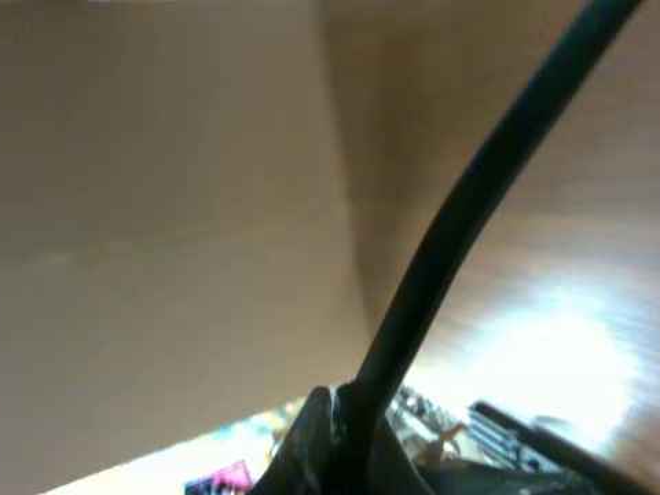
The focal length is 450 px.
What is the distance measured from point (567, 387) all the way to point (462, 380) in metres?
0.220

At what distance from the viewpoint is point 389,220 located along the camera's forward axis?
2.715 feet

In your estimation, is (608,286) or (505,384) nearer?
(608,286)

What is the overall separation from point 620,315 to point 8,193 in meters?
0.844

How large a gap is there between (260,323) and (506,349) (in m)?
0.468

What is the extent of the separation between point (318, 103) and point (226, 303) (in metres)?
0.436

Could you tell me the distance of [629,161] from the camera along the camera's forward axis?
1.322 ft

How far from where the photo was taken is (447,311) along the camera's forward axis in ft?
2.383

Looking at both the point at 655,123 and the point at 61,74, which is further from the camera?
the point at 61,74

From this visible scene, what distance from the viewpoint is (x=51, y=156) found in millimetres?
717

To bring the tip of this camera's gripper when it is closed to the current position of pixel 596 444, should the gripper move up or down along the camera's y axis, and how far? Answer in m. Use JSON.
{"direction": "down", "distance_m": 0.201}

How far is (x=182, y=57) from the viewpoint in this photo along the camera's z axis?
0.788m

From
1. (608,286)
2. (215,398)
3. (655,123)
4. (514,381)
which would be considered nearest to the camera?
(655,123)

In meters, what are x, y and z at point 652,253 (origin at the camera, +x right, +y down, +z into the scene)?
(0.303, 0.006, 0.403)

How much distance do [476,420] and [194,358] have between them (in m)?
0.504

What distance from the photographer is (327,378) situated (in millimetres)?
955

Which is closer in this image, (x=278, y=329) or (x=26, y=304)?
(x=26, y=304)

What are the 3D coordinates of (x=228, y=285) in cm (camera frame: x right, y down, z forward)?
(-19.0, 7.2, 85.4)

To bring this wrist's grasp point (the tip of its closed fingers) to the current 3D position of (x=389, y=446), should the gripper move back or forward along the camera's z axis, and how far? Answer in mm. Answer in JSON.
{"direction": "back", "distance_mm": 28}

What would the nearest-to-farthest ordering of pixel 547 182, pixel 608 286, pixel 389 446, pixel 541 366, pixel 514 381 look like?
pixel 389 446
pixel 608 286
pixel 547 182
pixel 541 366
pixel 514 381

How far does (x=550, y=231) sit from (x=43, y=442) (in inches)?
32.47

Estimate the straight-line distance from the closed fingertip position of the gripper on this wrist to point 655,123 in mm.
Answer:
421

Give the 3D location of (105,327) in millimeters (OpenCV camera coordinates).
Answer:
(-378, 136, 765)

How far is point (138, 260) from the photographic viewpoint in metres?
0.783

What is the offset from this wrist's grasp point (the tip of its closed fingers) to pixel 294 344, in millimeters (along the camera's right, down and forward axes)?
(-74, 164, 823)

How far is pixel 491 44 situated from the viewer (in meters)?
0.517

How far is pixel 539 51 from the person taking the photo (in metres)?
0.463
